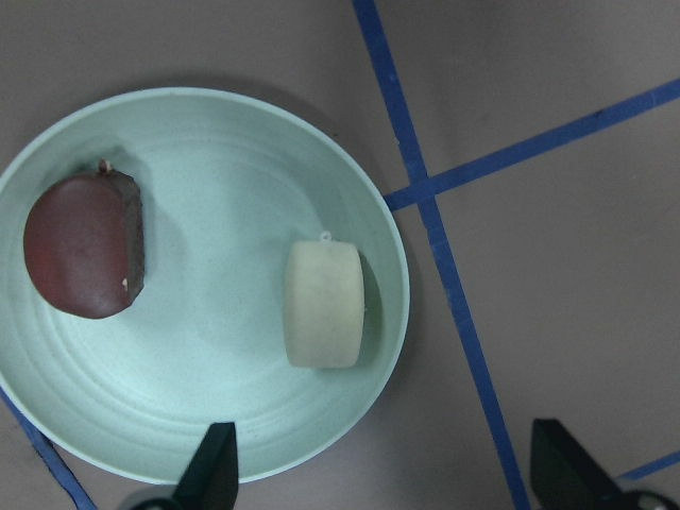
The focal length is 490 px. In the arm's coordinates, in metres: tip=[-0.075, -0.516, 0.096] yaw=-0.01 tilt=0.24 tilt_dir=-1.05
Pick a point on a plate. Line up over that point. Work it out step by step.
Plate: at (239, 180)
Spot straight below the gripper: (350, 335)
Offset right in the image ≈ -0.048 m
Offset up in the image ≈ 0.068 m
Image right, in the arm's axes = (cos(yaw), sin(yaw)) = (cos(-0.01), sin(-0.01)) = (1.000, -0.010)
Image up, in the arm's axes = (-sin(yaw), cos(yaw)) = (0.010, 1.000)
Move = offset right · image right + offset up · image up = -0.048 · (1.000, -0.010) + 0.068 · (0.010, 1.000) = (-0.047, 0.068) m
Goal = tip + move = (-0.075, -0.516) + (-0.047, 0.068) = (-0.122, -0.448) m
Distance to move = √((-0.047)² + 0.068²) = 0.083 m
Lined up to begin with (within 0.02 m)? 0.083 ≥ 0.02, so no
